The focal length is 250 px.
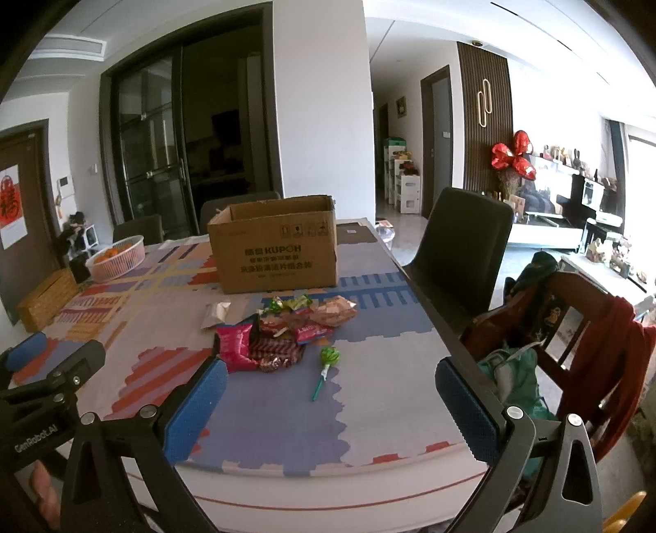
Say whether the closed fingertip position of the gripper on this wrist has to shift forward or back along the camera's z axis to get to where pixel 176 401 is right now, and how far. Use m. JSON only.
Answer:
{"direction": "back", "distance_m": 0.063}

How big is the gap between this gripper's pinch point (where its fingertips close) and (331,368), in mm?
196

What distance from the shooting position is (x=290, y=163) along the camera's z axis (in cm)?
145.2

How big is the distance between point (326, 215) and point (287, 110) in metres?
1.310

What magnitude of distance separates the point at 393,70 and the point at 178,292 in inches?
166.73

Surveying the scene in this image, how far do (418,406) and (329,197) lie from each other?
0.436 metres

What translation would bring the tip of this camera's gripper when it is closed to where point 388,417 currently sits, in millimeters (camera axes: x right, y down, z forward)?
(59, 107, 108)

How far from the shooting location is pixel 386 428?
0.738 feet

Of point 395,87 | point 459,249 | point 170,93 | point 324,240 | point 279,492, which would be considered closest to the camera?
point 279,492

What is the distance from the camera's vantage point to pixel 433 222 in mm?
893

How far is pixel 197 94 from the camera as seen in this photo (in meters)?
1.276

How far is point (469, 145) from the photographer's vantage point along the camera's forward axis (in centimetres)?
201.5

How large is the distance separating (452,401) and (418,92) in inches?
158.72

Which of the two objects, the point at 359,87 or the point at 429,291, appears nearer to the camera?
the point at 429,291

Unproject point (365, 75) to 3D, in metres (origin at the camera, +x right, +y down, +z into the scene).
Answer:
(0.213, -1.290, 1.176)

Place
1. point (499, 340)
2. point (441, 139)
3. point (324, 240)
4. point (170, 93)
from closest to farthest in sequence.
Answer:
point (324, 240)
point (499, 340)
point (170, 93)
point (441, 139)

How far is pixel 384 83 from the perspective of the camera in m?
3.406

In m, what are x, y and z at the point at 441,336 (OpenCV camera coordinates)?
(0.161, 0.080, 0.342)

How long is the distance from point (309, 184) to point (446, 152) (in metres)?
2.354

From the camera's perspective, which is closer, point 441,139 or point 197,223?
point 197,223

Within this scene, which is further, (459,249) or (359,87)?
(359,87)

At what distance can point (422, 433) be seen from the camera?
212 mm

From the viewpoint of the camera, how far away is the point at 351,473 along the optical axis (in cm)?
18.2

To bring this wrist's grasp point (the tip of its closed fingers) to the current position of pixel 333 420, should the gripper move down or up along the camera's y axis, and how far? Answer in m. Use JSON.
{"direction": "down", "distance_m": 0.110}

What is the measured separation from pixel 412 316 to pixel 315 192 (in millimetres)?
1345

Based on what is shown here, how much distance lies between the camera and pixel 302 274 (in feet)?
1.526

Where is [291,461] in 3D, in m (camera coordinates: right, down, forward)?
(-0.039, 0.172, 0.196)
